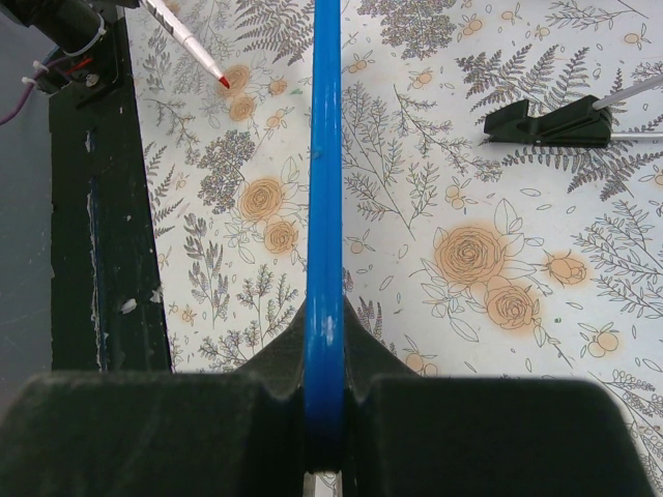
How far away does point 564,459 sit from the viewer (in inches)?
1.45

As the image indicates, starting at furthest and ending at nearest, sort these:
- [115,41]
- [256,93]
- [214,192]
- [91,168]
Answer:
[115,41]
[91,168]
[256,93]
[214,192]

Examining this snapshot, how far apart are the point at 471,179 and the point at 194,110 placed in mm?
282

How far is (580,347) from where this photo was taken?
0.735 feet

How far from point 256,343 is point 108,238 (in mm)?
201

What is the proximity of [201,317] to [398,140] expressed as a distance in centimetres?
20.5

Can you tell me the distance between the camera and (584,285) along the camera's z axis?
233mm

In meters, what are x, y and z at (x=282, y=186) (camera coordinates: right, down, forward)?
(-0.041, -0.054, 0.334)

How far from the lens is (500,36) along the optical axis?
1.021 feet

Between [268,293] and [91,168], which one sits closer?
[268,293]

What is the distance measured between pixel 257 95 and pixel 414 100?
152mm

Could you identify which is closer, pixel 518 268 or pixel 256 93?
pixel 518 268

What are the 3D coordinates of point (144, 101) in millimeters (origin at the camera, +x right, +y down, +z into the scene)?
(-204, -165, 440)

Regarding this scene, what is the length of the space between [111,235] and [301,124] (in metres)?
0.211

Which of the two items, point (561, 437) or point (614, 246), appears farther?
point (614, 246)

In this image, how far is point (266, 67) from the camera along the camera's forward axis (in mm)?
390

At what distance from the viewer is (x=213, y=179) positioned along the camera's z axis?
1.193 ft

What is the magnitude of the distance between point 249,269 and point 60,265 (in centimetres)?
21.8

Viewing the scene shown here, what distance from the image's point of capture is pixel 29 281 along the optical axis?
15.97 inches

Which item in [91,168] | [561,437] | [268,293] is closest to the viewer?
[561,437]

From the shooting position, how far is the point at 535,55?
0.296 meters

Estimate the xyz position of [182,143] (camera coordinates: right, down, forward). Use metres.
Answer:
(-0.145, -0.107, 0.395)

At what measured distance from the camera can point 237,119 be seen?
379 millimetres
